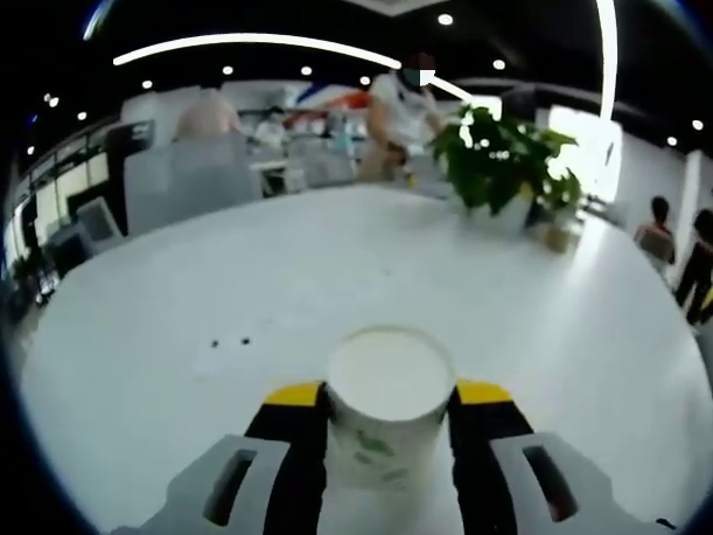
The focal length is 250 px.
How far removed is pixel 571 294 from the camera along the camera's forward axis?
0.281m

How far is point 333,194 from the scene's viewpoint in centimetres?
83.7

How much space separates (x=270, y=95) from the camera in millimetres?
3725

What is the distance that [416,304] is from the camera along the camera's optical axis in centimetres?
27.5

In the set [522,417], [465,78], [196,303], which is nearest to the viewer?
[522,417]

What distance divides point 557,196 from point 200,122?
2154 mm

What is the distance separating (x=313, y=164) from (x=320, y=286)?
87.50 inches

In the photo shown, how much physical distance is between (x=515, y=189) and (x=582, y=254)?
290 millimetres

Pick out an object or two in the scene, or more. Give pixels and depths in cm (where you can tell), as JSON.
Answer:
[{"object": "potted plant", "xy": [496, 165], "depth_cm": 40.5}, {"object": "paper cup", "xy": [389, 398], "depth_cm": 8.1}, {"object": "big white table", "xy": [158, 305]}]

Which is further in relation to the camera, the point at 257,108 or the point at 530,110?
the point at 257,108

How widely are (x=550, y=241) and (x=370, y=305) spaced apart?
1.540 ft

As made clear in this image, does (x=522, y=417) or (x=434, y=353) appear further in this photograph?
(x=434, y=353)

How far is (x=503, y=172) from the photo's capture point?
1.327 feet

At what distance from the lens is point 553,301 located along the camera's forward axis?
268 mm

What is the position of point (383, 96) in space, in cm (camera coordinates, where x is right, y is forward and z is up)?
(10.4, 96.3, 80.4)

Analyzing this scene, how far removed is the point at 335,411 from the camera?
0.289ft

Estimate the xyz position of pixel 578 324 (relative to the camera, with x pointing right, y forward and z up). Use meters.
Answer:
(0.286, 0.221, -0.072)

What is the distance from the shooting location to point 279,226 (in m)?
0.528
